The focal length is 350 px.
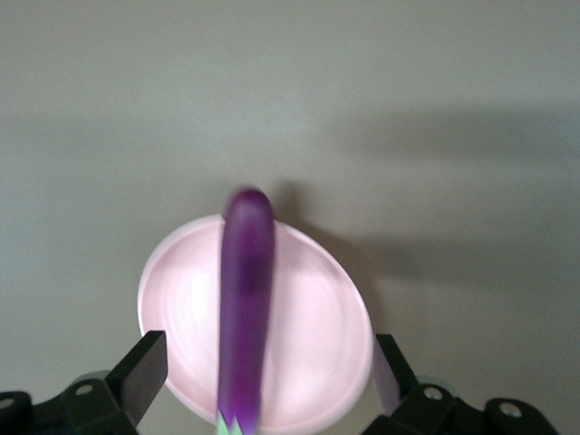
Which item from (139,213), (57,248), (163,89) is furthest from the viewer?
(57,248)

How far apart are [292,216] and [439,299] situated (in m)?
0.132

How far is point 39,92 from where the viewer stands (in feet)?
0.996

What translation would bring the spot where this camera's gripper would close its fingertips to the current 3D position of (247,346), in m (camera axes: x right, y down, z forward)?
(-0.022, 0.028, 0.089)

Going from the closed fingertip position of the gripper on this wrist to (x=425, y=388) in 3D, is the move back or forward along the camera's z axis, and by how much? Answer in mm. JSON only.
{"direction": "back", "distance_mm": 57}

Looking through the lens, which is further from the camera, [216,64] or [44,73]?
[44,73]

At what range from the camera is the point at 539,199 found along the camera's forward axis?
0.241 m

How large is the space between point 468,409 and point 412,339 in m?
0.191

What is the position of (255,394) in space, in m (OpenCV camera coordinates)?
(-0.029, 0.135, 0.272)

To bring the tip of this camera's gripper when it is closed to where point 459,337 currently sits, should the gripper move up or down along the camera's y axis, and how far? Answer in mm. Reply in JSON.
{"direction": "down", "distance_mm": 30}

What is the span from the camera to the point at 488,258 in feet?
0.846

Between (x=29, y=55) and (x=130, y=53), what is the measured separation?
0.320 feet

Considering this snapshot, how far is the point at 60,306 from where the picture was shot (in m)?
0.358

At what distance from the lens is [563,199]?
238mm

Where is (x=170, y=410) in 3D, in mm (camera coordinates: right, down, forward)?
(-126, 195, 361)

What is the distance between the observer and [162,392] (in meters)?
0.358

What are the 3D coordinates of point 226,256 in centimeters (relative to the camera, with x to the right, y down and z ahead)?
(-4.4, 2.3, 23.3)

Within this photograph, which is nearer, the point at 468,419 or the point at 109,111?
the point at 468,419

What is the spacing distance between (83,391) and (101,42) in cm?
28.0

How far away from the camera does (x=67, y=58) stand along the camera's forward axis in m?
0.291

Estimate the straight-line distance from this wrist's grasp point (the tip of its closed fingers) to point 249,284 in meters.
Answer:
0.076

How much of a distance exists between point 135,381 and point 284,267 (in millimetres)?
170

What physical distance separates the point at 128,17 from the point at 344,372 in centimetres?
32.9

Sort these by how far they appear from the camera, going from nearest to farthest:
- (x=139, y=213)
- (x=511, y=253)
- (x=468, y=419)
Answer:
(x=468, y=419) < (x=511, y=253) < (x=139, y=213)

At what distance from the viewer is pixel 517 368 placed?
27.3 centimetres

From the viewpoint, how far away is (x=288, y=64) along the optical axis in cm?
25.5

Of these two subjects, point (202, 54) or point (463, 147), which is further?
point (202, 54)
